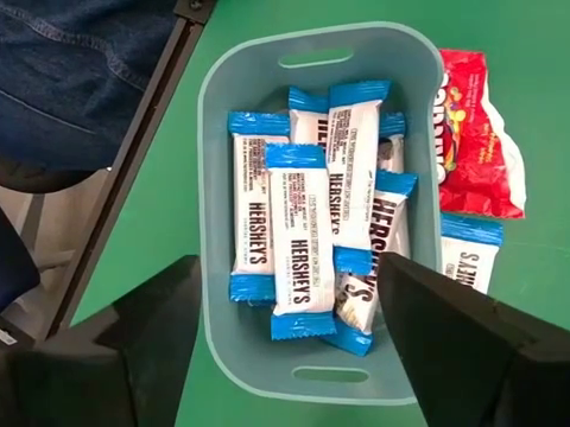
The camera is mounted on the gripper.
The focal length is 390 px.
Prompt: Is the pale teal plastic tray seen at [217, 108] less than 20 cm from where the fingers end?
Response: yes

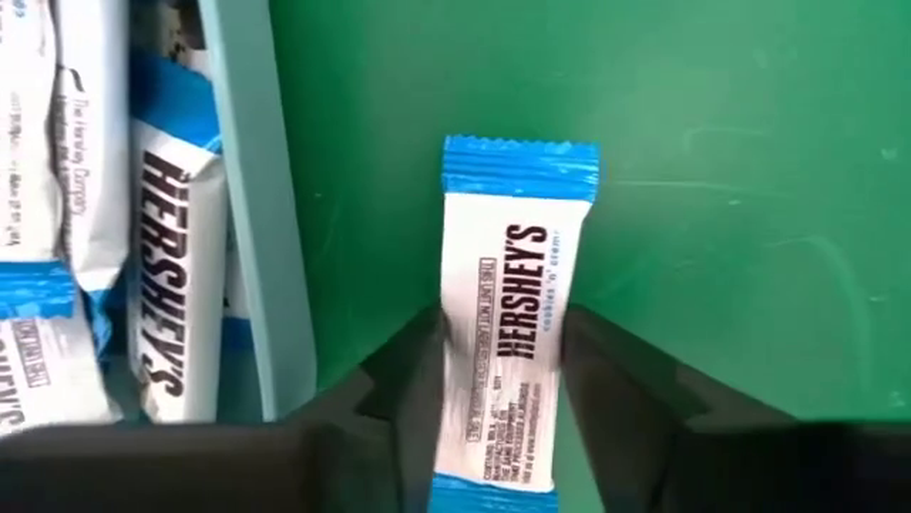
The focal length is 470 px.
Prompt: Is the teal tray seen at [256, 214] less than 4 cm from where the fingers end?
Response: no

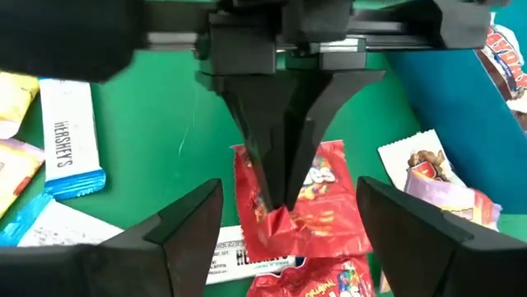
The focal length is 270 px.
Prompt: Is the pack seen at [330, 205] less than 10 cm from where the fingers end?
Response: yes

